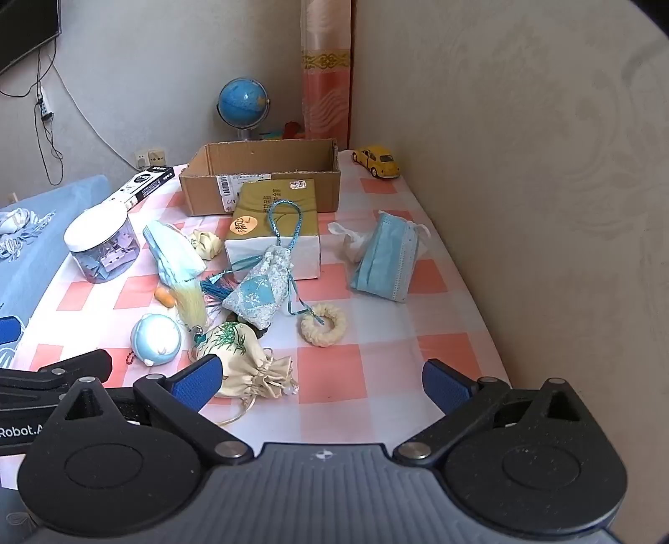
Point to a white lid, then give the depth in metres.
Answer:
[96,224], 0.319 metres

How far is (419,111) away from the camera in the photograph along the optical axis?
16.84 inches

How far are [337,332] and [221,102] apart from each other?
1.146 meters

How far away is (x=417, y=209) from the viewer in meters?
0.452

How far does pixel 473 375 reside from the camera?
24.9cm

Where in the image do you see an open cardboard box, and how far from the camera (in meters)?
[208,191], 0.402 meters

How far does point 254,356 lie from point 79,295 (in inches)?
11.59

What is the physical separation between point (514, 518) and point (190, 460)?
0.193ft

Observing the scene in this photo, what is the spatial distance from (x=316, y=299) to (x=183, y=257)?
0.509 feet

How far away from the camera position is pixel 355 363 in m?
0.264

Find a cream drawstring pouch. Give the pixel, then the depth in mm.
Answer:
(246,363), 237 mm

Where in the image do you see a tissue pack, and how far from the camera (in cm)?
(274, 222), 31.2 cm

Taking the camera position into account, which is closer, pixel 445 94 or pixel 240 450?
pixel 240 450

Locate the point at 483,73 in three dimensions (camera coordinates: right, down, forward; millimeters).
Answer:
(172, -230, 245)

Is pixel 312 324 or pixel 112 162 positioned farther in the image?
pixel 112 162

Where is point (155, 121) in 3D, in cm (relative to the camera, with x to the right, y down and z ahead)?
(-79.0, -77.4, 115.8)

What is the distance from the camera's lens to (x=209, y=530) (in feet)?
0.111

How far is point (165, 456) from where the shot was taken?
0.159 feet

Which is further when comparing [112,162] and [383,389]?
[112,162]

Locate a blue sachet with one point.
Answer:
(258, 293)

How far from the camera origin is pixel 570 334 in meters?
0.184

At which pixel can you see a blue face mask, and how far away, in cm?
(172,250), 31.9 cm

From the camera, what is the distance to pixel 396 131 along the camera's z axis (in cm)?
54.3
